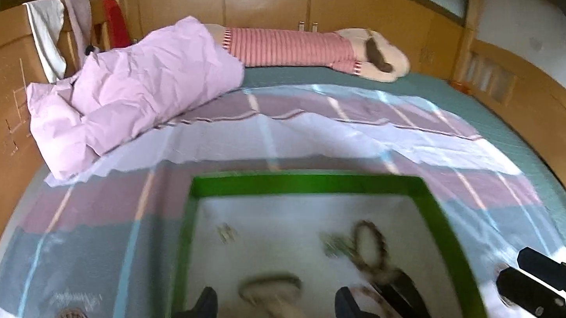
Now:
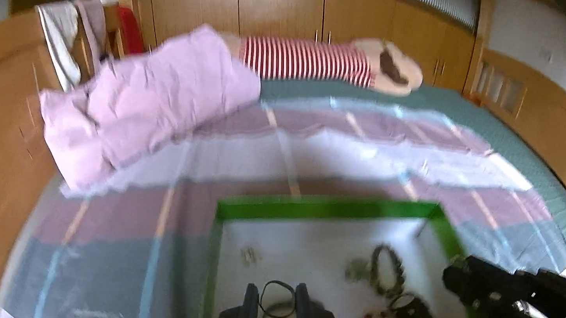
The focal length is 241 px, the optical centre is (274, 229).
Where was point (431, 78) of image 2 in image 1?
[417, 66]
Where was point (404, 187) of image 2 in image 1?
[387, 166]
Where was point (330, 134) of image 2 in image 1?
[311, 117]
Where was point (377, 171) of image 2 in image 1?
[359, 152]
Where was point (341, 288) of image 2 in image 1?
[321, 264]
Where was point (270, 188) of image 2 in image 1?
[249, 169]
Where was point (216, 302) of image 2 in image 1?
[190, 278]
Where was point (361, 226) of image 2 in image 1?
[342, 202]
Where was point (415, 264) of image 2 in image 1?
[398, 240]
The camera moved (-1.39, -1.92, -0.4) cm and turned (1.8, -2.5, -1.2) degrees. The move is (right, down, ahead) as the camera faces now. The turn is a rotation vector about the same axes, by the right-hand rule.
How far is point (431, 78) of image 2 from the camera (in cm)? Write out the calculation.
In image 1: (417, 66)
Lens distortion: too large to triangulate
Depth ≈ 100.4 cm
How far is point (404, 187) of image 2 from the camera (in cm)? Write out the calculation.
In image 1: (387, 166)
Lens distortion: too large to triangulate
Depth ≈ 37.9 cm
